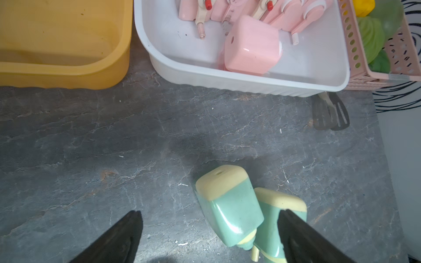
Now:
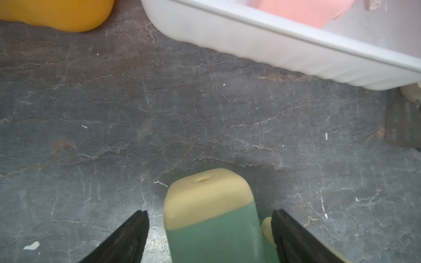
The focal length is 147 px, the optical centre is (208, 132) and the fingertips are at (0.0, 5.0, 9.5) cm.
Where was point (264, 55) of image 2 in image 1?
[236, 88]
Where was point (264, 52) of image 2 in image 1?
[236, 87]
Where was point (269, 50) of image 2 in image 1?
[239, 86]
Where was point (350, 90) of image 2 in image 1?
[290, 98]
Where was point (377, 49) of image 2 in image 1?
[297, 83]
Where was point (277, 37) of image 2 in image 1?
[243, 82]
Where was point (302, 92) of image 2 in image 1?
[262, 105]
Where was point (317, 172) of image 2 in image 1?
[279, 155]
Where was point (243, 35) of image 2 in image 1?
[224, 82]
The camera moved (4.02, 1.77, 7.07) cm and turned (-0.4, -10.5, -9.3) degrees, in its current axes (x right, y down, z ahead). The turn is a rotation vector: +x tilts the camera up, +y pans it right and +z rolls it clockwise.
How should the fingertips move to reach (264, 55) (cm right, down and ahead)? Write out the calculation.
Same point in image 1: (236, 88)
Lens distortion: small
Corrected for the turn = (236, 88) rotated by (0.4, 10.5, 9.3) degrees = (273, 92)
Disparity in y = 92 - 55 = 37 px
Pixels from centre = 92 - 132 = -40 px
Depth = (focal length · move down - pixels from centre · move ahead) / disparity = (147 · 1.77 - (-40) · 7.07) / 37 = (260.19 - (-282.8)) / 37 = 542.99 / 37 = 14.7 cm
Right of the camera ≈ 5.6 cm
Down from the camera ≈ -7.2 cm
From the fingertips = (right, down, depth) - fingertips = (5.6, -7.2, 14.7) - (0.0, 5.0, 9.5) = (5.6, -12.2, 5.2) cm
Would closing now pinch that exact spot? no
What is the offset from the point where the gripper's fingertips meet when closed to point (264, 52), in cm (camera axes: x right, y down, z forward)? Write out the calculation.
Same point in image 1: (236, 87)
Lens distortion: small
Corrected for the turn = (236, 87) rotated by (0.4, 10.5, 9.3) degrees = (273, 91)
Disparity in y = 91 - 52 = 39 px
Pixels from centre = 91 - 132 = -41 px
Depth = (focal length · move down - pixels from centre · move ahead) / disparity = (147 · 1.77 - (-41) · 7.07) / 39 = (260.19 - (-289.87)) / 39 = 550.06 / 39 = 14.1 cm
Right of the camera ≈ 5.4 cm
Down from the camera ≈ -7.2 cm
From the fingertips = (right, down, depth) - fingertips = (5.4, -7.2, 14.1) - (0.0, 5.0, 9.5) = (5.4, -12.2, 4.6) cm
Would closing now pinch that exact spot? no
